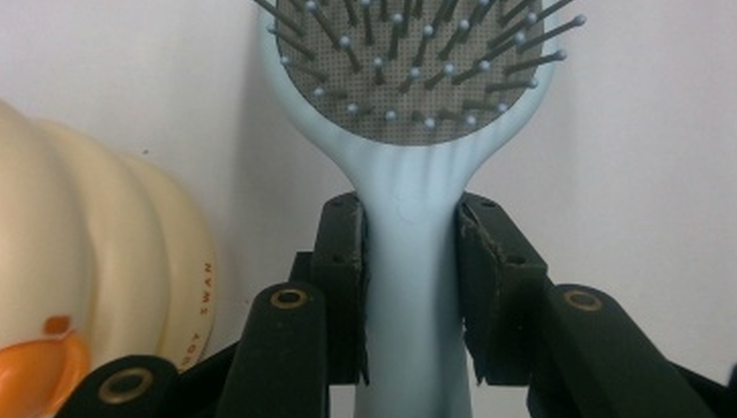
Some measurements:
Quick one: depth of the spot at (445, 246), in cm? 8.0 cm or so.
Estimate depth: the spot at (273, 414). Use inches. It's 1.9 in away.
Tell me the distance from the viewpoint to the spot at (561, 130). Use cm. Its depth is about 16.8 cm.
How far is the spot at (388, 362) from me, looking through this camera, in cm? Estimated at 7.5 cm.
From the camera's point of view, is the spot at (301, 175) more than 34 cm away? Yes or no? no
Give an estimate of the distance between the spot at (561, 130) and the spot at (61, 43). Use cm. About 22.3 cm apart.
